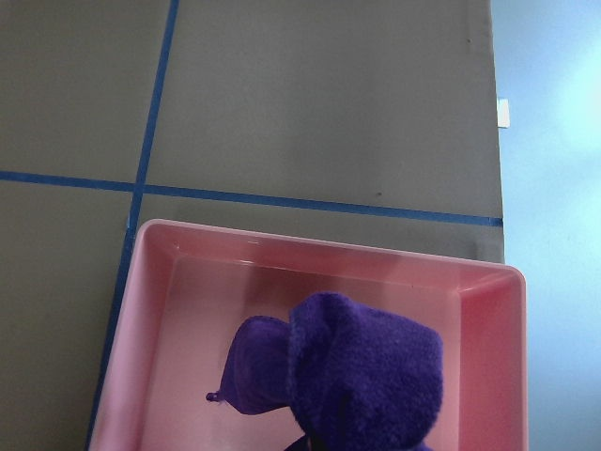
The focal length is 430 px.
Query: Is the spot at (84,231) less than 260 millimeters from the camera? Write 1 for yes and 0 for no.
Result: 0
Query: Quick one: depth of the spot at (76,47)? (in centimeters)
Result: ~49.6 centimeters
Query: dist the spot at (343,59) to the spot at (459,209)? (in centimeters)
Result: ~22.5 centimeters
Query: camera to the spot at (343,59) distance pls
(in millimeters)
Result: ~524 millimeters
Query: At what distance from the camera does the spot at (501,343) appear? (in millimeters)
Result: ~382 millimeters
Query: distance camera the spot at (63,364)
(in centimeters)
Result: ~41.0 centimeters
